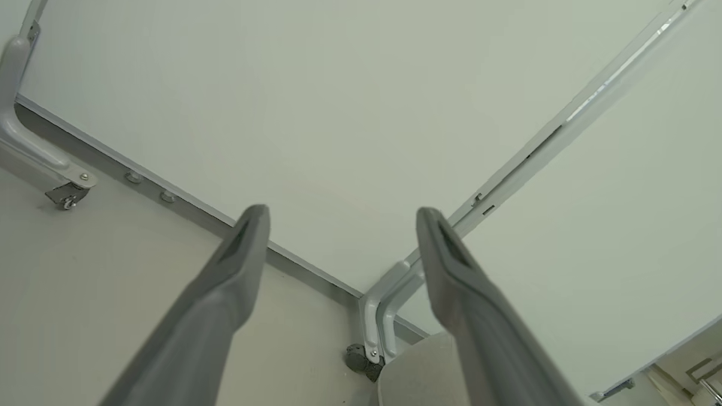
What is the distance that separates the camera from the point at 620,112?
857 millimetres

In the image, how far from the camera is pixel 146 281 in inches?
26.70

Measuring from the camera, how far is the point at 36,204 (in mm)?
622

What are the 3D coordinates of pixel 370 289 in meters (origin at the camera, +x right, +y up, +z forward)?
(0.025, -0.240, 1.030)

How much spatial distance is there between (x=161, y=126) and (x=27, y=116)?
0.942 ft

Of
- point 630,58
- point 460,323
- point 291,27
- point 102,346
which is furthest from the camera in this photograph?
point 630,58

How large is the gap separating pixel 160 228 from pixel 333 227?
403mm

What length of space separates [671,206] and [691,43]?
1.396 ft

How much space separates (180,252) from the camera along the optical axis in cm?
78.9

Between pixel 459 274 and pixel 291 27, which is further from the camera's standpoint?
pixel 291 27

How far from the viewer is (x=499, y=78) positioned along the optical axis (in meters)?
0.785

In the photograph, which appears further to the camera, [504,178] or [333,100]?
[504,178]

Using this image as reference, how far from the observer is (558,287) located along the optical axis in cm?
110.8

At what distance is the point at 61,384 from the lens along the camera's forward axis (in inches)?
18.39

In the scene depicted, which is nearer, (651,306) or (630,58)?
(630,58)

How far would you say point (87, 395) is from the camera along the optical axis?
0.482 m

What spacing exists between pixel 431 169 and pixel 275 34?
450 mm

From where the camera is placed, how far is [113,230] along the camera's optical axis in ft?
2.312

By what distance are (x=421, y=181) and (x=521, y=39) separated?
35.6cm

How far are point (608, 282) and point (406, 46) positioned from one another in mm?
927

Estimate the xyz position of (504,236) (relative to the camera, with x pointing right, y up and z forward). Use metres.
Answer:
(0.375, -0.088, 0.994)

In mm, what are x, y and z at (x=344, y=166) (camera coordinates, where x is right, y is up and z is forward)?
(-38, 83, 840)

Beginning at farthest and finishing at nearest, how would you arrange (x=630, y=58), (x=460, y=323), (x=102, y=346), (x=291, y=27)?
(x=630, y=58) → (x=291, y=27) → (x=102, y=346) → (x=460, y=323)
